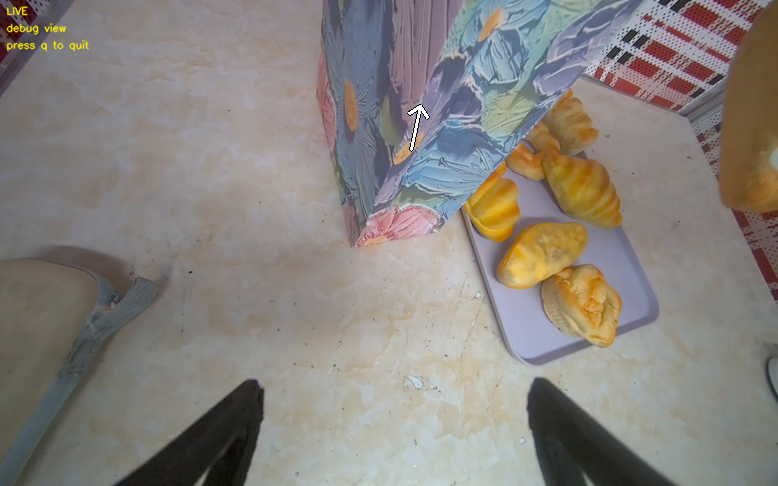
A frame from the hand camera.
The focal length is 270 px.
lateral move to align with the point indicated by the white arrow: Right by 15 mm
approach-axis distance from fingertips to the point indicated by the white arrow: 90 mm
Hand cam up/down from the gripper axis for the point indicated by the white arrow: Up
